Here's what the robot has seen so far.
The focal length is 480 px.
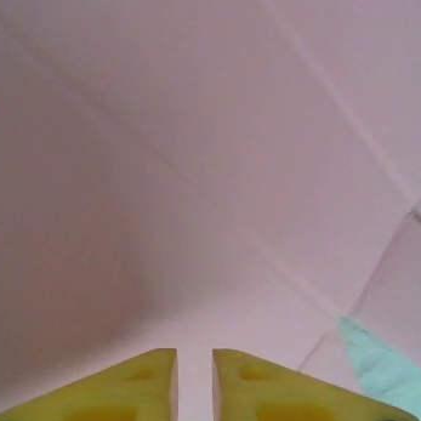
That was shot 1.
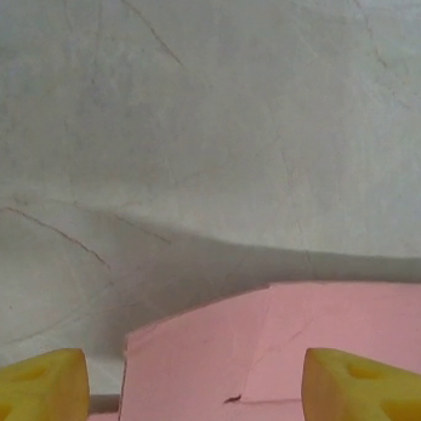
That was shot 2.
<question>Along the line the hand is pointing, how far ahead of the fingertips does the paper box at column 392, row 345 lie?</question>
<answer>Around 4.7 cm forward.</answer>
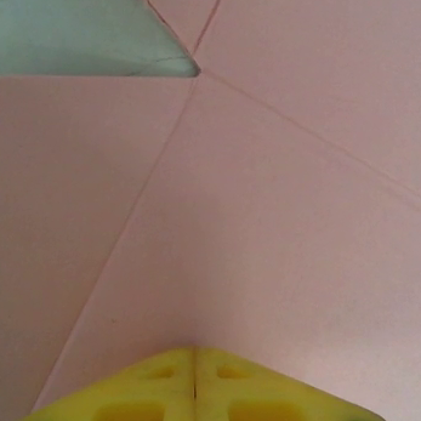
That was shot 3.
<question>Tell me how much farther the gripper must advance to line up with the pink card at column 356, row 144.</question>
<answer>About 1.9 cm along the axis.</answer>
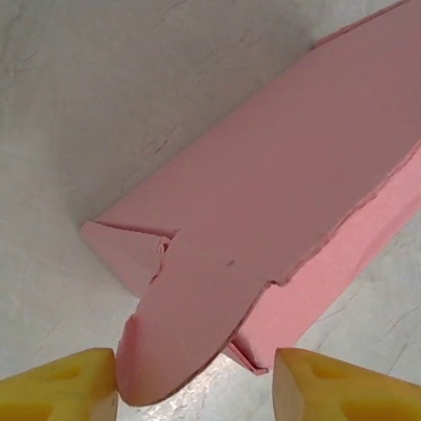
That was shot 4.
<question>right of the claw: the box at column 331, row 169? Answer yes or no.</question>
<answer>yes</answer>
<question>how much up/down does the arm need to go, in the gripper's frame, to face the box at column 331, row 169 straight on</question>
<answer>Looks like 3.6 cm up.</answer>
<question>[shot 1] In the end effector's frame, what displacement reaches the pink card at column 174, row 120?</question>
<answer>0.4 cm left, 4.3 cm up and 2.8 cm forward.</answer>
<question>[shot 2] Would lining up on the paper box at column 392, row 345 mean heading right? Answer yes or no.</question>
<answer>yes</answer>
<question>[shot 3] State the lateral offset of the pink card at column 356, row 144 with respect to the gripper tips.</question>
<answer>Probably 3.1 cm right.</answer>
